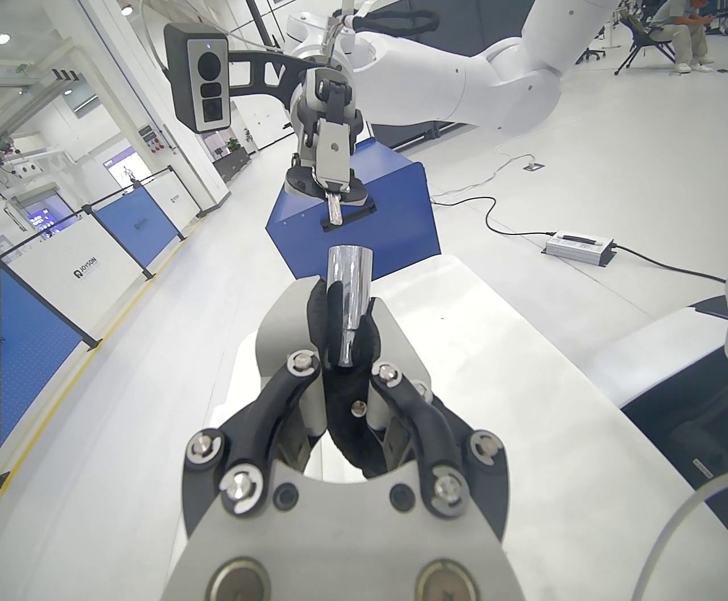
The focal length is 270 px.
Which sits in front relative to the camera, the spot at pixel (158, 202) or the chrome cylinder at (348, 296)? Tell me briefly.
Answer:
The chrome cylinder at (348, 296), it seems.
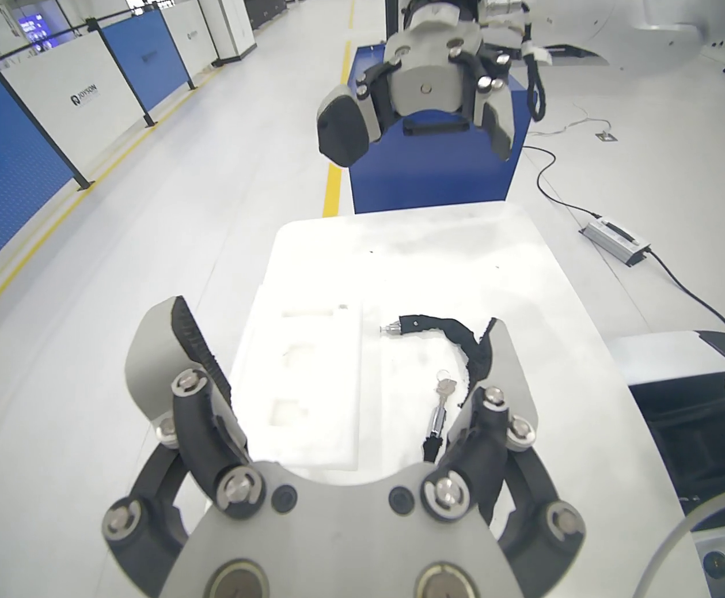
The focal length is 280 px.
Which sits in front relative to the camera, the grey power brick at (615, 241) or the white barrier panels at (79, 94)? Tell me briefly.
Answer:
The grey power brick, it seems.
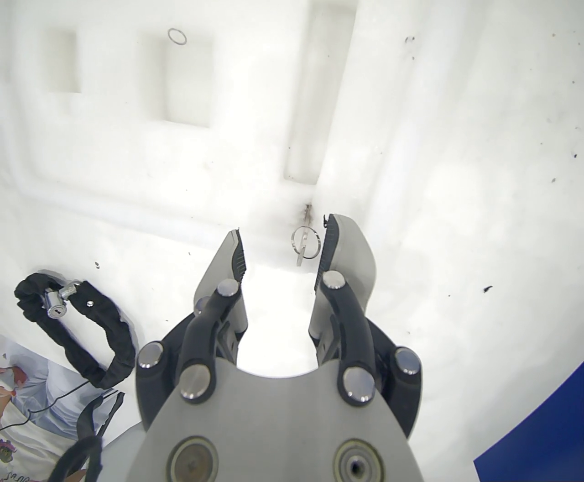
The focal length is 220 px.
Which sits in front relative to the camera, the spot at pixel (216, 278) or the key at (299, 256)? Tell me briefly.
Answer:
The spot at pixel (216, 278), it seems.
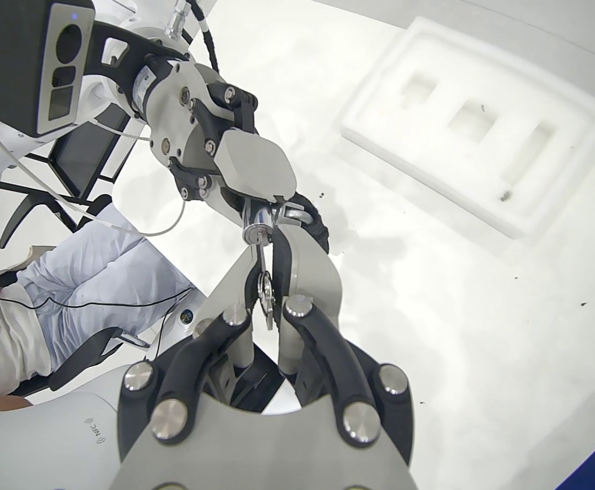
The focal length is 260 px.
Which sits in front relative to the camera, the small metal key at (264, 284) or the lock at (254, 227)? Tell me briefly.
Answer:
The small metal key, it seems.
